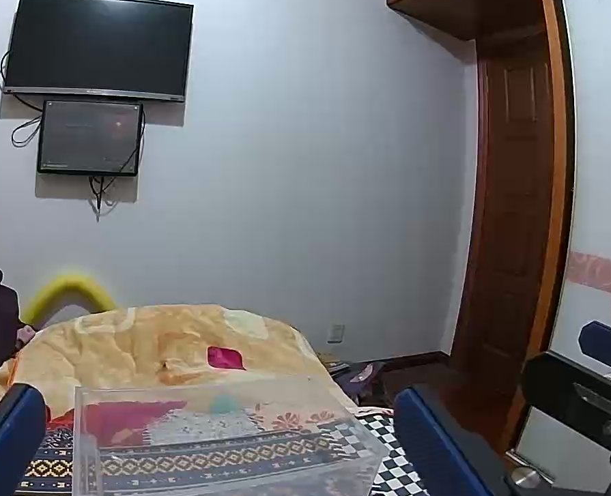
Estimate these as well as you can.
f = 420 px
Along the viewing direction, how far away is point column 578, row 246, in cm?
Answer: 125.4 cm.
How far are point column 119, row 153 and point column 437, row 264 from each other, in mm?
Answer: 1853 mm.
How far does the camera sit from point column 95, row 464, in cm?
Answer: 32.5 cm.
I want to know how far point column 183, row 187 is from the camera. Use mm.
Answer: 1673 mm.
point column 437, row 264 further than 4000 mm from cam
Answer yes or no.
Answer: No.
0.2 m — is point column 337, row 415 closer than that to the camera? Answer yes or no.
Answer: No.
